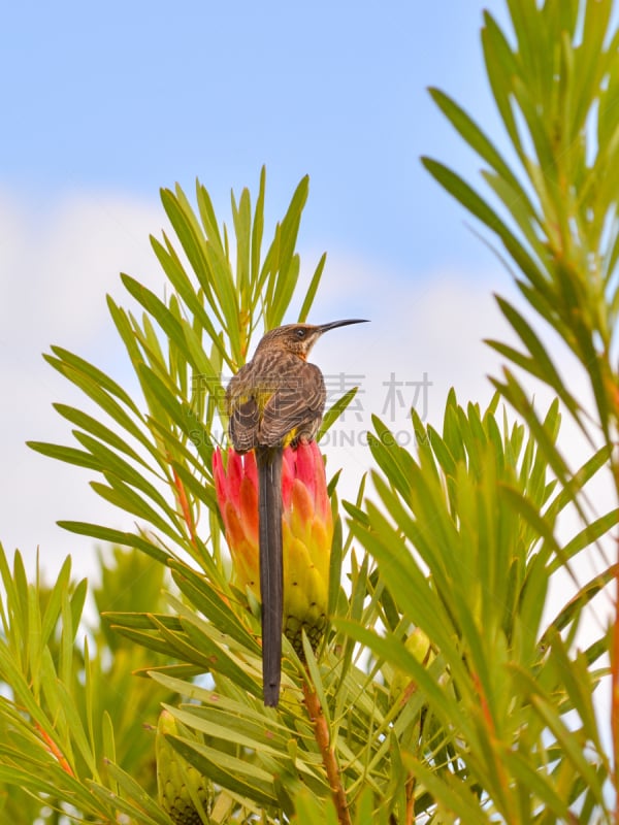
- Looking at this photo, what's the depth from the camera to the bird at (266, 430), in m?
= 0.98
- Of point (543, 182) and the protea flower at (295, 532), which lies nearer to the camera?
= point (543, 182)
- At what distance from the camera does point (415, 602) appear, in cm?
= 59
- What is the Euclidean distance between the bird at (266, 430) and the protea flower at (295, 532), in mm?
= 220
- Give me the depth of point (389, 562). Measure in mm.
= 579
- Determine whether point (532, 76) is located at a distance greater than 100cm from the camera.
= no
